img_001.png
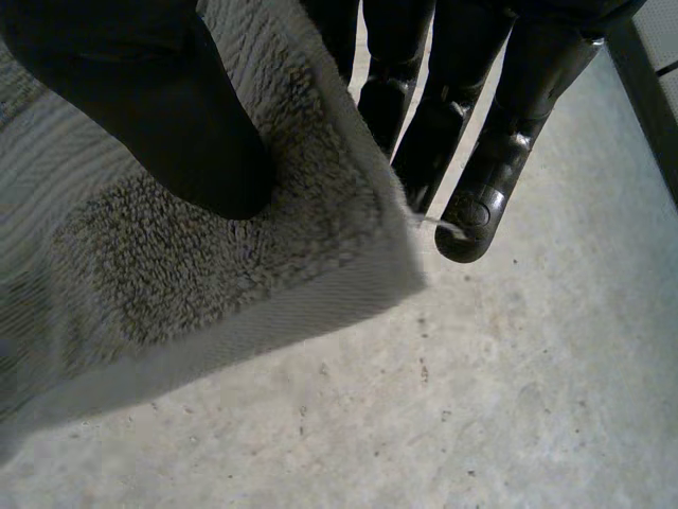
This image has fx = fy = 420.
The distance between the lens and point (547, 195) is 88.6 centimetres.
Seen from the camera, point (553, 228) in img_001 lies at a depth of 87.5 centimetres.
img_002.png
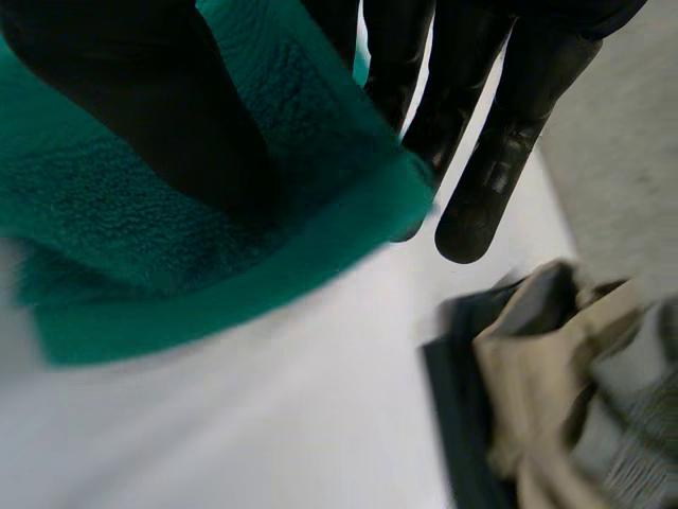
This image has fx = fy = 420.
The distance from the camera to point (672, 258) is 53.5 centimetres.
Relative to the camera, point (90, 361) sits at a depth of 15.0 centimetres.
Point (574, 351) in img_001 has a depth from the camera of 83.1 centimetres.
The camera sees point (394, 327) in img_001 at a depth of 64.3 centimetres.
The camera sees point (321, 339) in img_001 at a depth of 58.3 centimetres.
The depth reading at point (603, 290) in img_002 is 33.6 centimetres.
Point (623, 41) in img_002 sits 50.4 centimetres from the camera.
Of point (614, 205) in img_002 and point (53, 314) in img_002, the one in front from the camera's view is point (53, 314) in img_002.
